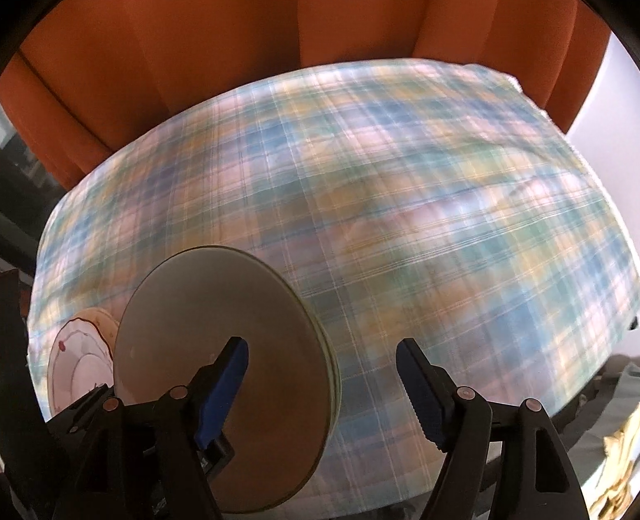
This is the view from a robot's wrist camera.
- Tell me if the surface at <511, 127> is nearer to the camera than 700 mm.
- Yes.
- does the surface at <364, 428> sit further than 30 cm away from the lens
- No.
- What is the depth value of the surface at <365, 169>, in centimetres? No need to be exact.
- 26 cm.
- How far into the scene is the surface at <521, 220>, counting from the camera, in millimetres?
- 216 mm.
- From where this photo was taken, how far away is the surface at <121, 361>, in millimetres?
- 103 mm.
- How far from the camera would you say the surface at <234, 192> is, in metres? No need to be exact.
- 0.26 m.
